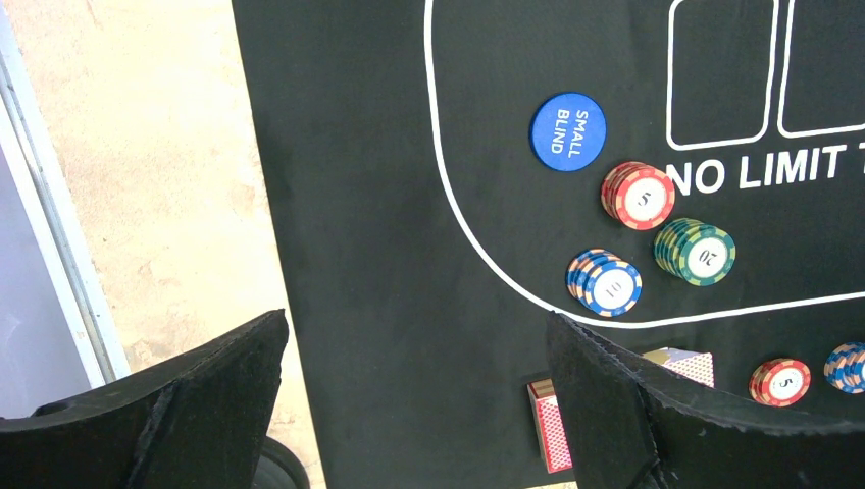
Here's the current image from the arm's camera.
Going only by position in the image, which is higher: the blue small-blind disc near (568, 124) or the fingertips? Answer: In the image, the blue small-blind disc near (568, 124) appears higher than the fingertips.
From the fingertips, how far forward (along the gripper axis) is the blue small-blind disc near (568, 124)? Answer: That'd be 16 centimeters.
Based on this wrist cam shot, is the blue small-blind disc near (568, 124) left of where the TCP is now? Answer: no
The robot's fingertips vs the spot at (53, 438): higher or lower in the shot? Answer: The robot's fingertips are higher in the shot.
